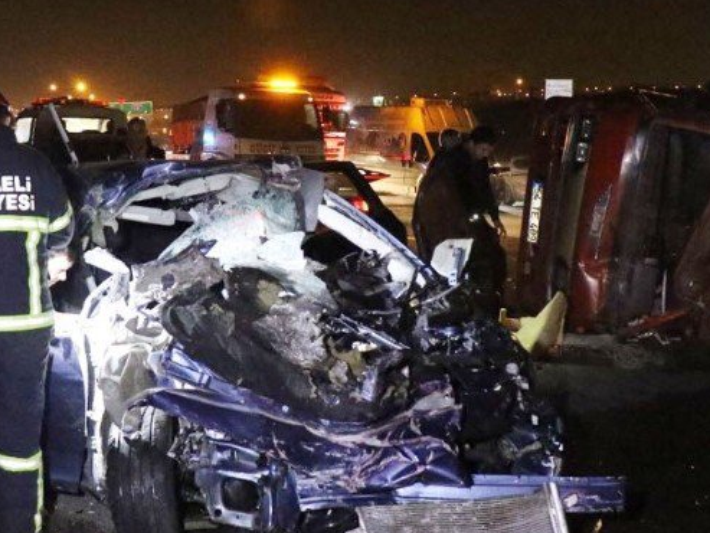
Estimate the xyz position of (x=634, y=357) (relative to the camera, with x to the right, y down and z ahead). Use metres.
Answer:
(2.11, 0.69, 8.60)

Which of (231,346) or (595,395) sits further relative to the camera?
(595,395)

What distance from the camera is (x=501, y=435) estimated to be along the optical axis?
15.3ft

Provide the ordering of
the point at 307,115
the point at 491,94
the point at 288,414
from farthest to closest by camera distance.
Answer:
1. the point at 491,94
2. the point at 307,115
3. the point at 288,414

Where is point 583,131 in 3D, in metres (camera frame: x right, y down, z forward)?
(1.79, -1.05, 8.94)

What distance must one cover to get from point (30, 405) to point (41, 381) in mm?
104

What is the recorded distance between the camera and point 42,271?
4538 millimetres

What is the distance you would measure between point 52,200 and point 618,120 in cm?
531

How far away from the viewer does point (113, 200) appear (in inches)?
196

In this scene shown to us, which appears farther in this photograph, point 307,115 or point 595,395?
point 307,115

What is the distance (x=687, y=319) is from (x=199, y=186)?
16.4ft

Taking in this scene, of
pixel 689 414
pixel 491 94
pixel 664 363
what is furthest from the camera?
pixel 491 94

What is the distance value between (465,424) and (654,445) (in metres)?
2.25

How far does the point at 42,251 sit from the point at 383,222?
4.12 metres

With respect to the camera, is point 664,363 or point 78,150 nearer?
point 664,363

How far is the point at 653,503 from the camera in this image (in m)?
5.37

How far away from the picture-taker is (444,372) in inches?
180

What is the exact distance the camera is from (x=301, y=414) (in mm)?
4047

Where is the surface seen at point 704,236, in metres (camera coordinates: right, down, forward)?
(2.66, -0.22, 8.67)

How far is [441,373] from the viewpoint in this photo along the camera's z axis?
4.53 m

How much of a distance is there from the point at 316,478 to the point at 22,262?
4.84 feet

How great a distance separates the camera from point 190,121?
76.1ft

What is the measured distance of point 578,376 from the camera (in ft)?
26.4
